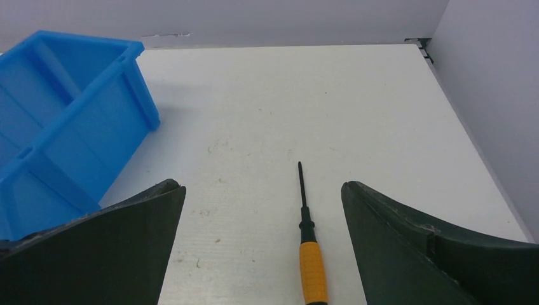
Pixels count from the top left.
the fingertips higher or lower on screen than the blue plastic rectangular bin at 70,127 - lower
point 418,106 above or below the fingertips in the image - above
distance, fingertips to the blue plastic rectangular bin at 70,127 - 0.213 metres
